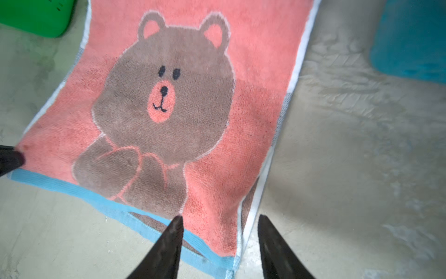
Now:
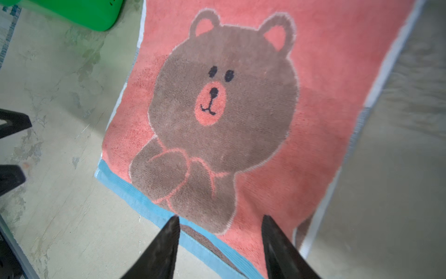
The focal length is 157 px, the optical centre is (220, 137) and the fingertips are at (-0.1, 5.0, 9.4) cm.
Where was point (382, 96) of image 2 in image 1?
[303, 82]
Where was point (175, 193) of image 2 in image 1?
[126, 190]
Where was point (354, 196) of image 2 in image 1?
[284, 170]
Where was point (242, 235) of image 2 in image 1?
[194, 218]
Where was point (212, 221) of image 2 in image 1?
[165, 210]
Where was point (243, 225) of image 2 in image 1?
[194, 209]
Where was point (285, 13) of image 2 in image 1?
[219, 13]
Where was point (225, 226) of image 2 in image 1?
[177, 212]
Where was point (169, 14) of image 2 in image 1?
[115, 16]
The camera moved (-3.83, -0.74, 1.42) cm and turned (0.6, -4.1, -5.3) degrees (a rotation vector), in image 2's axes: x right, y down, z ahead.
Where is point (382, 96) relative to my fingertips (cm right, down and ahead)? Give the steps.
In image 1: (303, 82)
Lens distortion: small
Corrected for the turn = (303, 82) rotated by (-0.6, 4.1, 5.3) degrees = (323, 90)
Shift in x = 323 - 382 = -59 px
Pixels from centre = 323 - 220 = 103 px
Depth = (focal length * move right - pixels from centre * move ahead) / shift = (157 * (-3.83) - 103 * 1.42) / (-59) = (-601.31 - 146.26) / (-59) = -747.57 / (-59) = 12.7 cm
Right of the camera: about 13.2 cm
Down from the camera: about -3.1 cm
Offset = (right, down, depth) - fingertips = (13.2, -3.1, 12.7) - (-0.1, 5.0, 9.4) = (13.3, -8.1, 3.3) cm
Between the fingers? no
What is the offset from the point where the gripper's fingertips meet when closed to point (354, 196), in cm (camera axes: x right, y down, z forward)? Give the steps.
In image 1: (284, 170)
Lens distortion: small
Corrected for the turn = (284, 170) rotated by (-0.6, 4.1, 5.3) degrees = (294, 179)
Shift in x = 294 - 354 = -60 px
Pixels from centre = 294 - 220 = 74 px
Depth = (focal length * move right - pixels from centre * move ahead) / shift = (157 * (-3.83) - 74 * 1.42) / (-60) = (-601.31 - 105.08) / (-60) = -706.39 / (-60) = 11.8 cm
Right of the camera: about 10.1 cm
Down from the camera: about 4.1 cm
Offset = (right, down, depth) - fingertips = (10.1, 4.1, 11.8) - (-0.1, 5.0, 9.4) = (10.2, -0.9, 2.4) cm
Between the fingers? no
